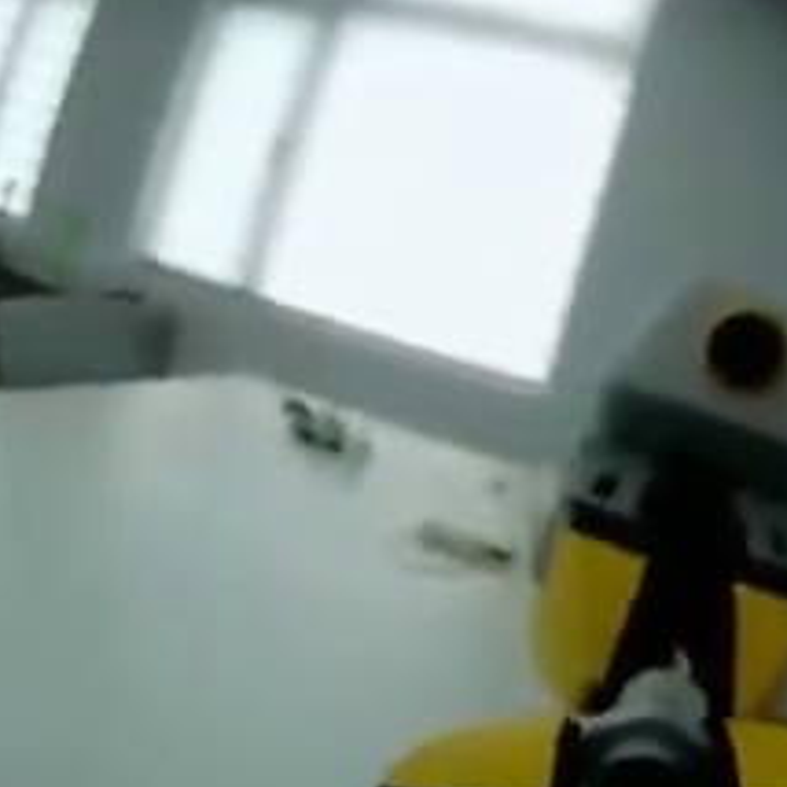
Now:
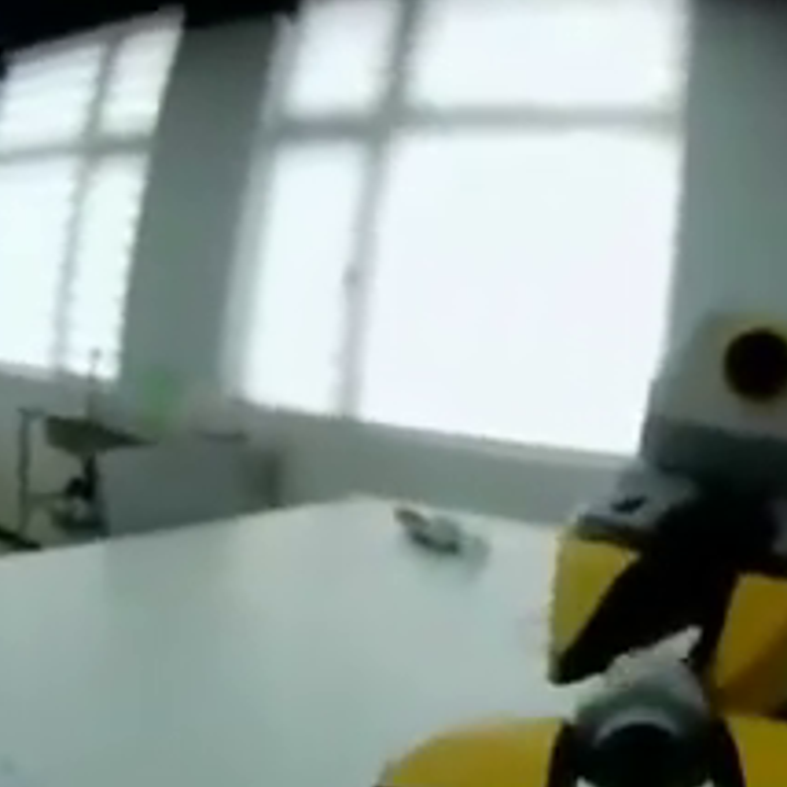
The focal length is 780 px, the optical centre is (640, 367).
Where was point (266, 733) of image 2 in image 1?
[140, 626]
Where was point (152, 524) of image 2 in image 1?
[43, 377]
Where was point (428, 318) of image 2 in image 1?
[347, 206]
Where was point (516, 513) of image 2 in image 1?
[403, 418]
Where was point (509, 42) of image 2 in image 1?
out of view
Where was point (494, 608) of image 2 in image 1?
[374, 517]
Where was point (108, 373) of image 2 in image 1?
[19, 208]
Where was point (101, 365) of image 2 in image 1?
[13, 200]
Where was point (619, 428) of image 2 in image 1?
[517, 349]
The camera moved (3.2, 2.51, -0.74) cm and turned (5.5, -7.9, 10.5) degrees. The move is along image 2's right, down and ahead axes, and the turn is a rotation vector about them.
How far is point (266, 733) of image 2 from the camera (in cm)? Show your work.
Match in image 1: (140, 626)
Lens distortion: too large to triangulate
Depth by eye: about 66.8 cm
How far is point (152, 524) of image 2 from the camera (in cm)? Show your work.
Match in image 1: (43, 377)
Lens distortion: too large to triangulate
Depth by eye: about 140.3 cm
